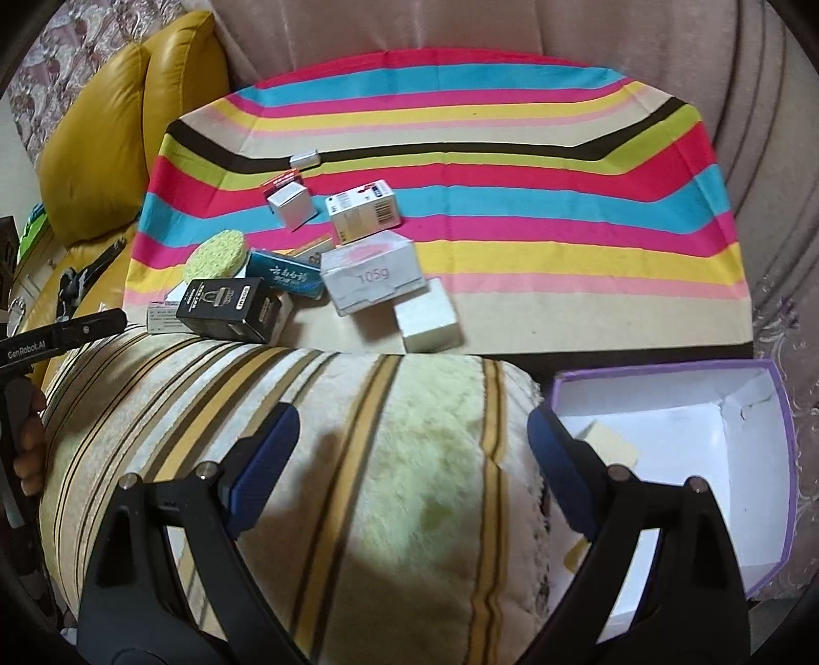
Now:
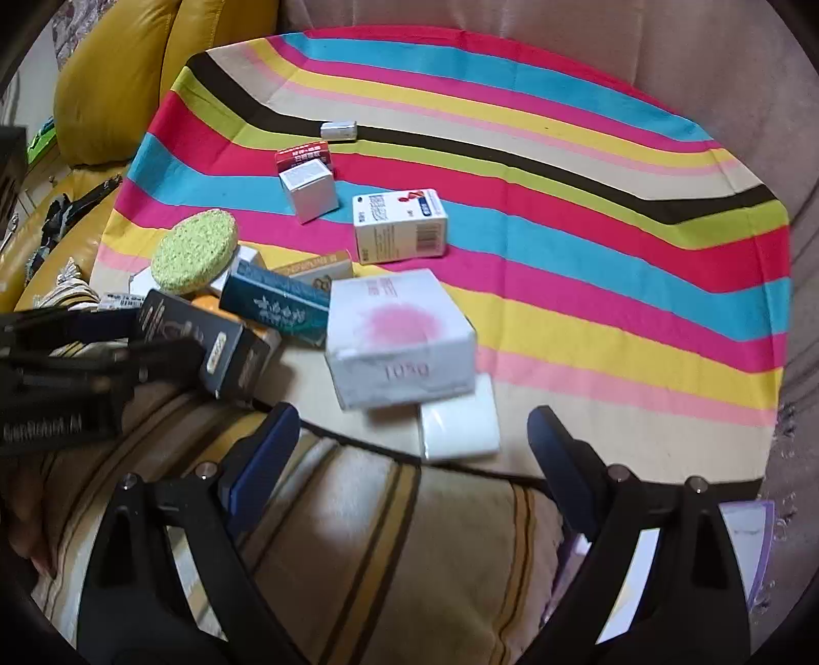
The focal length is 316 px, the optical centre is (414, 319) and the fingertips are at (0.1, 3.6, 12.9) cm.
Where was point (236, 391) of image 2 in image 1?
[257, 324]
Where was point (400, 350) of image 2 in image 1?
[366, 261]
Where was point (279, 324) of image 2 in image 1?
[288, 285]
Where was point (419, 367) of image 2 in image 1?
[382, 271]
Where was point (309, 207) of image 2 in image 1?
[295, 218]
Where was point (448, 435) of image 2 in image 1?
[416, 320]
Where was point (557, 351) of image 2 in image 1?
[501, 266]
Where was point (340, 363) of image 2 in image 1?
[330, 277]
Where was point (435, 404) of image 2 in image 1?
[403, 302]
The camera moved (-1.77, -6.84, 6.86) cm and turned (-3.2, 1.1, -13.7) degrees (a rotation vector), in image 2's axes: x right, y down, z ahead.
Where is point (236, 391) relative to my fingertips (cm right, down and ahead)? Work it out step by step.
In image 1: (257, 324)
Lens distortion: too large to triangulate
Estimated depth ≈ 14.1 cm
Right of the camera ≈ -9.2 cm
Down from the camera ≈ 3.7 cm
From the fingertips = (right, down, depth) - fingertips = (-9.2, 3.7, 14.1) - (0.1, 3.6, 12.9) = (-9.3, 0.1, 1.2) cm
Would closing now pinch that exact spot? no
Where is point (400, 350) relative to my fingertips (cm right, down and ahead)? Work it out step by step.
In image 1: (366, 261)
Lens distortion: small
With the camera's turn undone = (366, 261) rotated by (3.2, -1.1, 13.7) degrees = (377, 232)
Parallax in y = 232 - 350 = -118 px
Pixels from centre = 232 - 319 = -87 px
Depth = (focal length · move down - pixels from centre · move ahead) / parallax = (316 · (-6.84) - (-87) · 6.86) / (-118) = (-2161.44 - (-596.82)) / (-118) = -1564.62 / (-118) = 13.3 cm
Right of the camera = (x - centre x) · depth / focal length = (400 - 414) · 13.3 / 316 = -0.6 cm
Down from the camera = (y - centre y) · depth / focal length = (350 - 319) · 13.3 / 316 = 1.3 cm
From the fingertips = (right, down, depth) - fingertips = (-0.6, 1.3, 13.3) - (0.1, 3.6, 12.9) = (-0.7, -2.3, 0.4) cm
Would closing now pinch that exact spot? no
